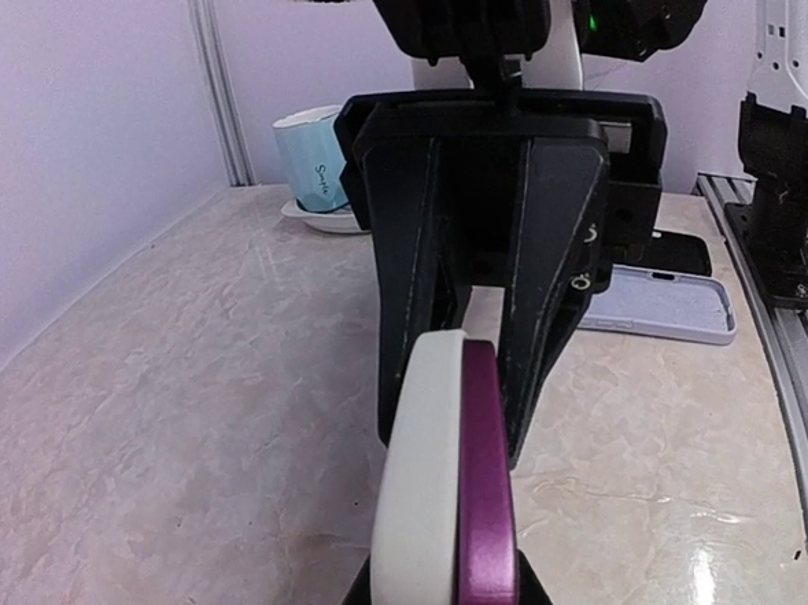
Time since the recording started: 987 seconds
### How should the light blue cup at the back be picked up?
Grip it gently around its sides and keep it upright in case there is something inside.

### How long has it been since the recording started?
987 seconds

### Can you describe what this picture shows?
Black robot gripper fingers hold a white and purple object above a marbled tabletop, with a light blue cup on a white saucer and a pale phone-case-like item in the background.

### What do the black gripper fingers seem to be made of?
Hard black plastic

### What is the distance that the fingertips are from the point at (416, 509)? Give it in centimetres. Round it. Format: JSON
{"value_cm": 4}

